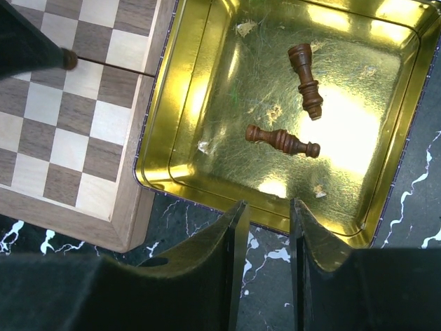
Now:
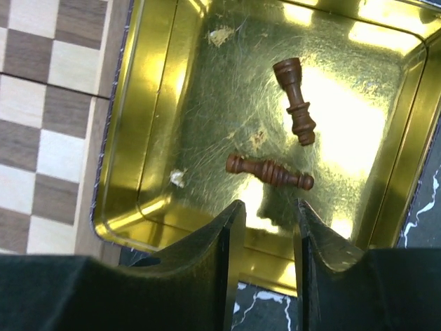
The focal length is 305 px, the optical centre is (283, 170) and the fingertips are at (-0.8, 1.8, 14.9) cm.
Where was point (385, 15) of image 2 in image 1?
[383, 9]
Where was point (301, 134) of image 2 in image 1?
[310, 107]
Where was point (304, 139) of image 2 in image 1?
[313, 112]
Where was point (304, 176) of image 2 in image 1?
[312, 144]
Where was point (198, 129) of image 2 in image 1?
[224, 105]
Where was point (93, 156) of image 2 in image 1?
[137, 123]
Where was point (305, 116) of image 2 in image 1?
[313, 92]
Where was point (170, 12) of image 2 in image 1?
[205, 9]
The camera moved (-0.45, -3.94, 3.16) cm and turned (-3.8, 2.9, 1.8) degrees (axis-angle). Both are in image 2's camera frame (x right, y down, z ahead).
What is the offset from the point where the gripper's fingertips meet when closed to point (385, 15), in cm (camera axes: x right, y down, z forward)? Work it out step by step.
Same point in image 1: (383, 9)
Lens distortion: small
Corrected for the turn = (383, 9) rotated by (3.8, -2.9, -1.8) degrees = (364, -18)
Disparity in y = -18 - 15 = -33 px
Pixels from centre = -18 - 170 = -188 px
Depth = (focal length × move down - pixels from centre × move ahead) / disparity = (305 × (-3.94) - (-188) × 3.16) / (-33) = (-1201.7 - (-594.08)) / (-33) = -607.62 / (-33) = 18.4 cm
Right of the camera ≈ 6.3 cm
Down from the camera ≈ -9.5 cm
Offset = (right, down, depth) - fingertips = (6.3, -9.5, 18.4) - (-0.8, 1.8, 14.9) = (7.1, -11.3, 3.5) cm
Between the fingers? no
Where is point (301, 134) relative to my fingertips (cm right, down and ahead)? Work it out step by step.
Same point in image 1: (310, 107)
Lens distortion: small
Corrected for the turn = (310, 107) rotated by (3.8, -2.9, -1.8) degrees = (292, 85)
Disparity in y = 85 - 134 = -49 px
Pixels from centre = 85 - 170 = -85 px
Depth = (focal length × move down - pixels from centre × move ahead) / disparity = (305 × (-3.94) - (-85) × 3.16) / (-49) = (-1201.7 - (-268.6)) / (-49) = -933.1 / (-49) = 19.0 cm
Right of the camera = (x - centre x) × depth / focal length = (301 - 283) × 19.0 / 305 = 1.1 cm
Down from the camera = (y - centre y) × depth / focal length = (134 - 170) × 19.0 / 305 = -2.2 cm
Offset = (right, down, depth) - fingertips = (1.1, -2.2, 19.0) - (-0.8, 1.8, 14.9) = (1.9, -4.0, 4.1) cm
Between the fingers? no
